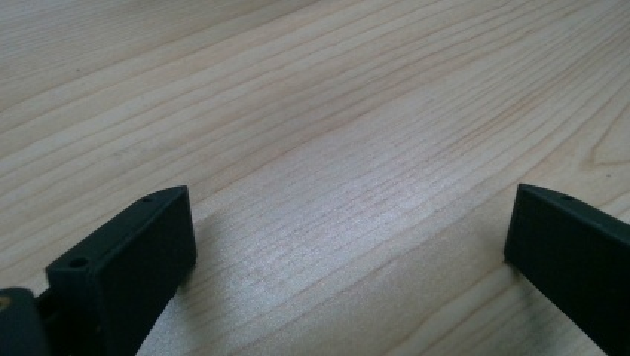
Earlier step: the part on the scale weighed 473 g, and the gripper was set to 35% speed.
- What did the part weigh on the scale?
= 473 g
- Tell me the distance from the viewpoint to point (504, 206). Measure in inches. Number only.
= 5
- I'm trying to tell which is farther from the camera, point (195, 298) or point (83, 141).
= point (83, 141)
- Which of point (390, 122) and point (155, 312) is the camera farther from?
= point (390, 122)
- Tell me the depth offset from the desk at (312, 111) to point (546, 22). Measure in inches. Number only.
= 1
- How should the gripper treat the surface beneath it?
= Avoid pressing or dragging the fingers against it, so it doesn't get scratched.
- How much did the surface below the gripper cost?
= Can't tell from the photo.
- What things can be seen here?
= Two black gripper fingers and a light wood-grain surface.
